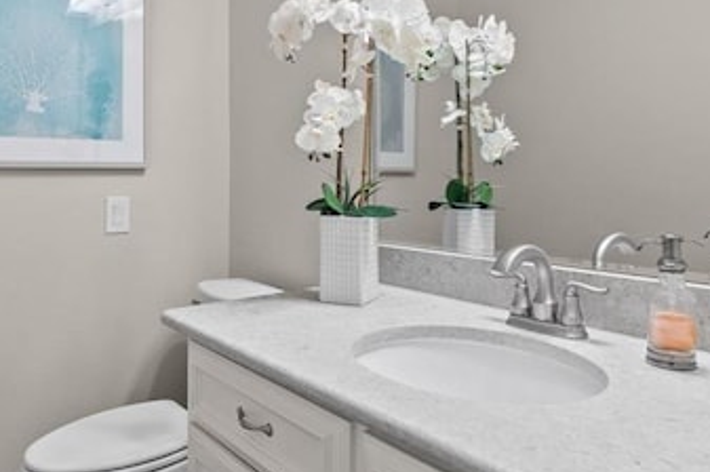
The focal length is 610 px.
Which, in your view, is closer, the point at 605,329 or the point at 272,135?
the point at 605,329

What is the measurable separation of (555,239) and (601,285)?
161mm

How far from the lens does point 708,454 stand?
68 cm

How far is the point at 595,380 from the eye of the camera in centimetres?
99

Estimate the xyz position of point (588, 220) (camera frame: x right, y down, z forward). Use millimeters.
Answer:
(476, -37, 1244)

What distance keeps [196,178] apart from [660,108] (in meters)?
1.57

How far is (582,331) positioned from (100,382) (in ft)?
5.21

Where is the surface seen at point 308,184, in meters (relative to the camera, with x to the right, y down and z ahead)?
(-0.15, -0.17, 1.91)

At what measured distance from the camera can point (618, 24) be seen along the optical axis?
1145mm

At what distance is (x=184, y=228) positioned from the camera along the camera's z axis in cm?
218

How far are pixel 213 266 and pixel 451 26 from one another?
1.27 meters

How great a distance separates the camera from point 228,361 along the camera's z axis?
3.83ft

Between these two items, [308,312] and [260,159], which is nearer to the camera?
[308,312]

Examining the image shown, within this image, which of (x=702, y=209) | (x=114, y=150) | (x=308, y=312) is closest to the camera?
(x=702, y=209)

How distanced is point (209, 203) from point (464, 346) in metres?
1.31

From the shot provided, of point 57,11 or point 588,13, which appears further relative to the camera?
point 57,11

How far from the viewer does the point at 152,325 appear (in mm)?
2145

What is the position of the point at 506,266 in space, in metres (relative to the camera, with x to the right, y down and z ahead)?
(0.29, 0.05, 1.16)

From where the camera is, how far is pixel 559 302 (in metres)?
1.17

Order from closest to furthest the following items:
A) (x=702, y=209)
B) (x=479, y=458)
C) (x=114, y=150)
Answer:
(x=479, y=458), (x=702, y=209), (x=114, y=150)

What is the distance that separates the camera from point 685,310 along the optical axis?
969 millimetres

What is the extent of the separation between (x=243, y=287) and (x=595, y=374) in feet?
4.33

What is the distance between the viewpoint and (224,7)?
7.20 feet
